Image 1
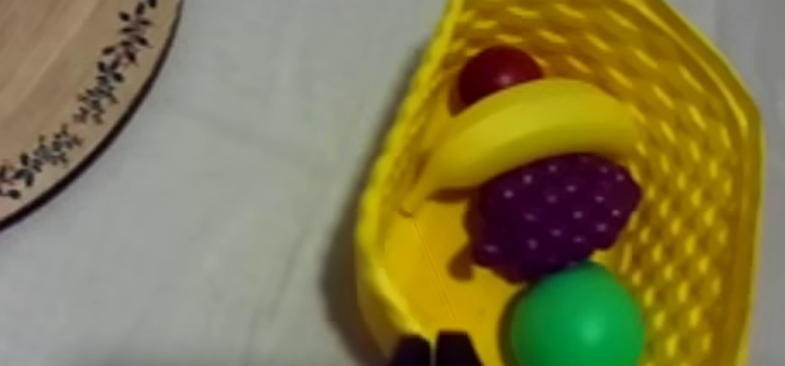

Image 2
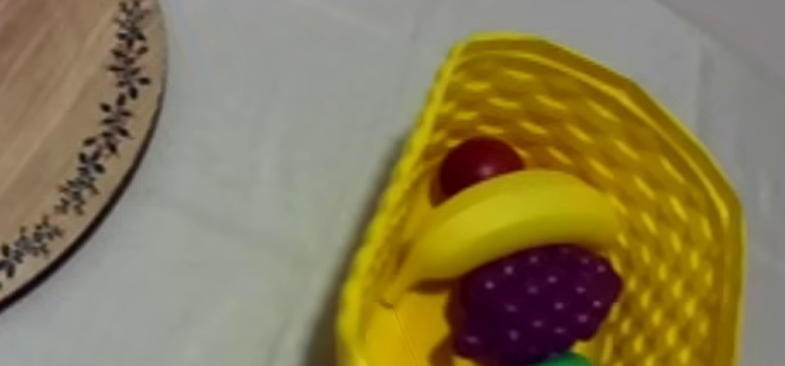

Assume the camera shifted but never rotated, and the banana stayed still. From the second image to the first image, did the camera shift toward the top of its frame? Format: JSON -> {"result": "no"}
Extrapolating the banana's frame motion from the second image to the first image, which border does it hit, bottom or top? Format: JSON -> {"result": "top"}
